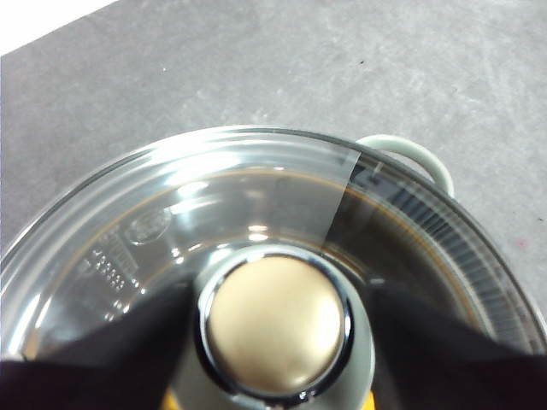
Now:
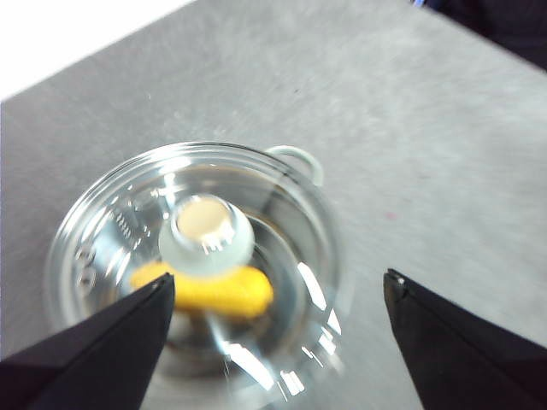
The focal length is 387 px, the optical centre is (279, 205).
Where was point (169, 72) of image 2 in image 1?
[190, 37]
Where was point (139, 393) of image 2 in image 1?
on the gripper
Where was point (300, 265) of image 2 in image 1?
hidden
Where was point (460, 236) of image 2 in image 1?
out of view
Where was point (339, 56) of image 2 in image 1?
[417, 18]
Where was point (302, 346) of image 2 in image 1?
out of view
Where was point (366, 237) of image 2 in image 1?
hidden
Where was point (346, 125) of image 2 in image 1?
[436, 109]
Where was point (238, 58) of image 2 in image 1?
[281, 20]
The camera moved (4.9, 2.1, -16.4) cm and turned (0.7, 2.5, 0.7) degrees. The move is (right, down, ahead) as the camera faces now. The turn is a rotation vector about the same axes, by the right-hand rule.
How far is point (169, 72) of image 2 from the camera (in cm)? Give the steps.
In image 1: (190, 37)
Lens distortion: small
With the camera's turn undone = (190, 37) rotated by (-0.7, -2.5, -0.7) degrees = (171, 42)
Disparity in y = 42 - 72 = -30 px
Pixels from centre = 42 - 205 = -163 px
Depth = (focal length * move down - pixels from centre * move ahead) / disparity = (387 * 2.1 - (-163) * (-16.4)) / (-30) = (812.7 - 2673.2) / (-30) = -1860.5 / (-30) = 62.0 cm
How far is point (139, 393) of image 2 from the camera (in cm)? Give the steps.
In image 1: it moves with the camera, so can't triangulate
Estimated depth ~ 10.6 cm
